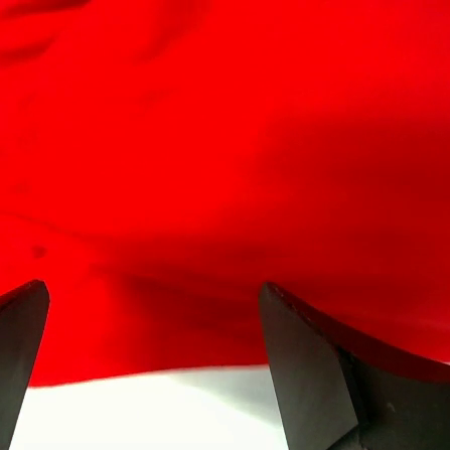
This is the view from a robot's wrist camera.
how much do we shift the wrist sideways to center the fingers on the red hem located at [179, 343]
0.4 inches right

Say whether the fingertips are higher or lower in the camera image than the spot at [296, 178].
lower

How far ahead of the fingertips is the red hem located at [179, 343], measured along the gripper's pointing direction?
0.2 inches

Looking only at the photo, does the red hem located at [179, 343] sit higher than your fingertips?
no

